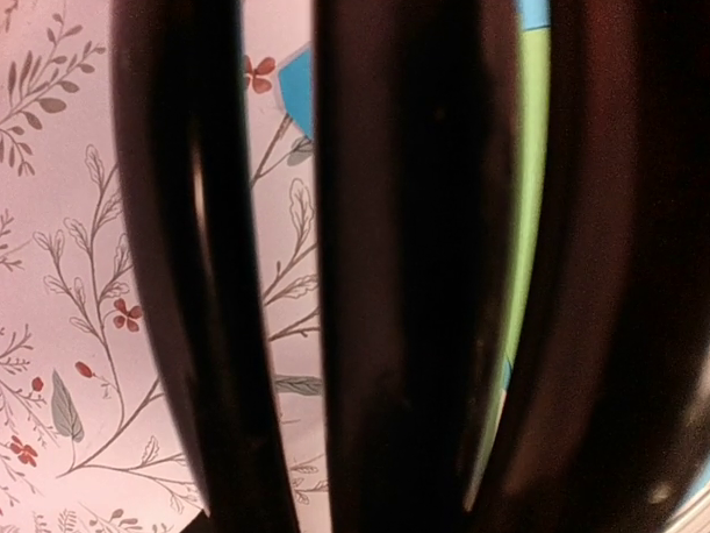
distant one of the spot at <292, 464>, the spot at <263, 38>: the spot at <292, 464>
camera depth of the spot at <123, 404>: 0.12 m
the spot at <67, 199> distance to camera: 0.11 m
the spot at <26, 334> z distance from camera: 0.12 m
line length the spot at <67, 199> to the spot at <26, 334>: 0.06 m
